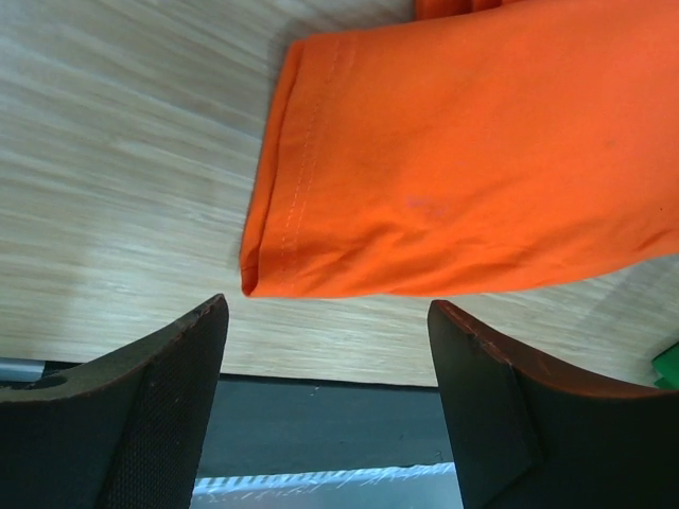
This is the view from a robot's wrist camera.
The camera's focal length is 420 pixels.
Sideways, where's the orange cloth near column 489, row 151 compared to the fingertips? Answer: right 0.076 m
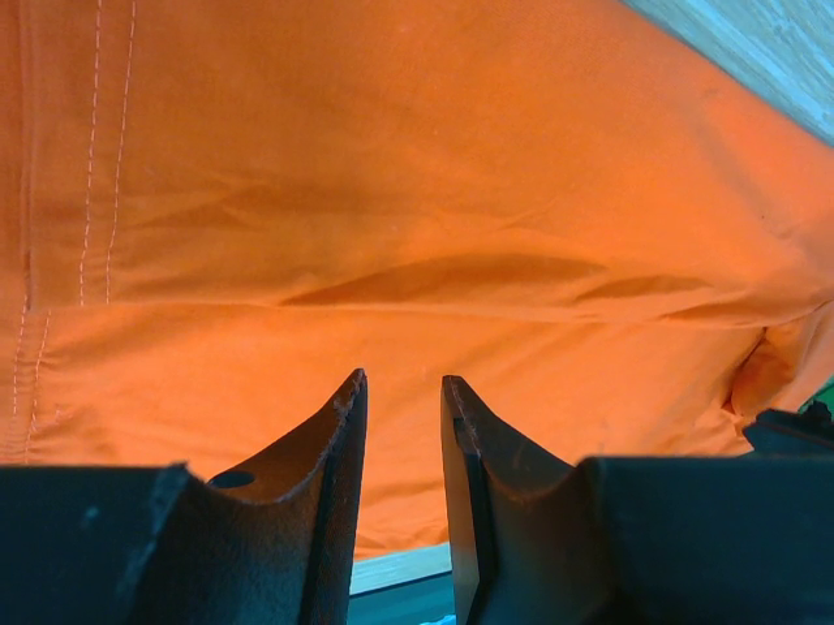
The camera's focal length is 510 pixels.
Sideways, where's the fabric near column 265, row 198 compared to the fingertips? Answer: left 0.039 m
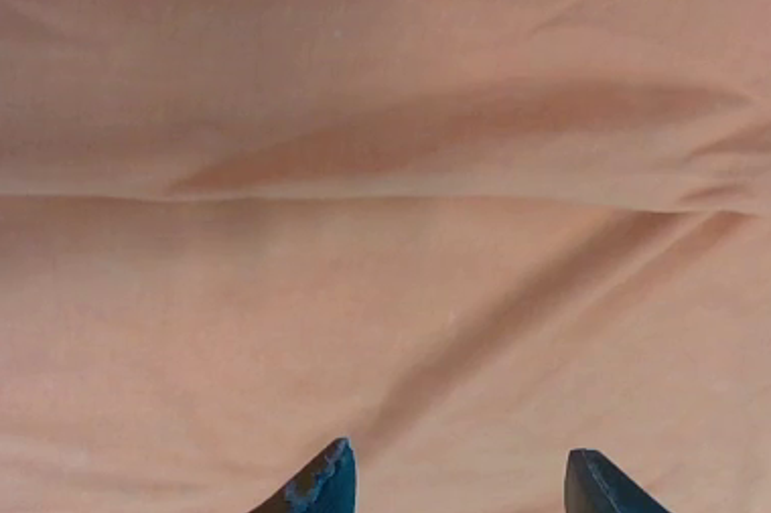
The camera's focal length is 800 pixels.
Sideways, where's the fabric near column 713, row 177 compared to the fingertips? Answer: right 0.068 m
